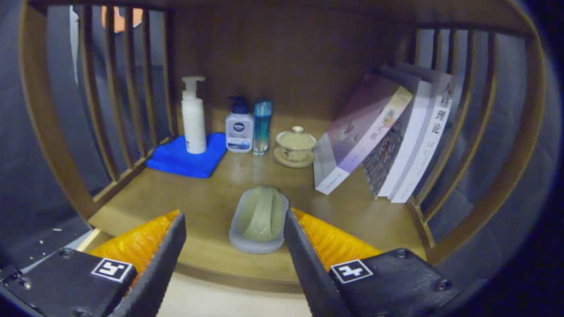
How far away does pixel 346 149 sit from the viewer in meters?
0.35

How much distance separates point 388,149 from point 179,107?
0.47 meters

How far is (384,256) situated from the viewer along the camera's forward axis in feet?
0.27

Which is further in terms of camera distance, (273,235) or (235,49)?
(235,49)

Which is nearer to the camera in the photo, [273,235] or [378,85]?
[273,235]

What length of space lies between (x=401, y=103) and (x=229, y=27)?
0.36 meters

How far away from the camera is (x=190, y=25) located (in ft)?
1.14

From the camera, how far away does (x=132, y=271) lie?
62mm

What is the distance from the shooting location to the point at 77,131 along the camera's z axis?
72.2 cm

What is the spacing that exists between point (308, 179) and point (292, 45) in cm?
29.9

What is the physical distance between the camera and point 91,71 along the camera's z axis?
7.54 inches

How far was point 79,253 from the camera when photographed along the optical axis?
0.06 meters

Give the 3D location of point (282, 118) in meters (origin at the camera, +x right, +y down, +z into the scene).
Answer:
(0.001, -0.099, 0.475)

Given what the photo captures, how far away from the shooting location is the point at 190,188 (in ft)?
1.19

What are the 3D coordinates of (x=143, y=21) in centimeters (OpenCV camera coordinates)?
(-24.5, -28.7, 26.4)

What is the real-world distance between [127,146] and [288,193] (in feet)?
1.00

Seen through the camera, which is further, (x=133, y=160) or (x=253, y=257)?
(x=133, y=160)

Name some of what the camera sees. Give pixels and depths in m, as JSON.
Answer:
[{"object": "grey dish", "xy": [261, 218], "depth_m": 0.260}, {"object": "wooden countertop", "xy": [196, 199], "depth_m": 0.339}, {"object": "saucer", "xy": [302, 164], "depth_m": 0.442}, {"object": "small white bottle", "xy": [239, 128], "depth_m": 0.449}, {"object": "white pump bottle", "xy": [193, 115], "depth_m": 0.396}, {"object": "blue cloth", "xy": [188, 157], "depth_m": 0.412}]
